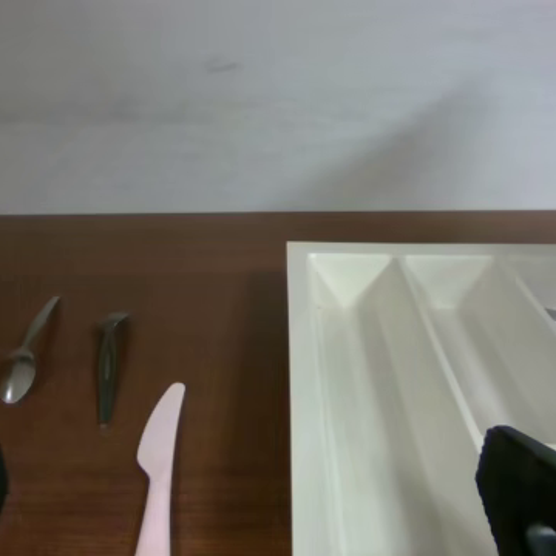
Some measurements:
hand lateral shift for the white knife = 54 millimeters to the left.
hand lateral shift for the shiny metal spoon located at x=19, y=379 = 160 millimeters to the left.
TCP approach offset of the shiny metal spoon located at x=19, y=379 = 215 millimeters.
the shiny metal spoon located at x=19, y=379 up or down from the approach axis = Down.
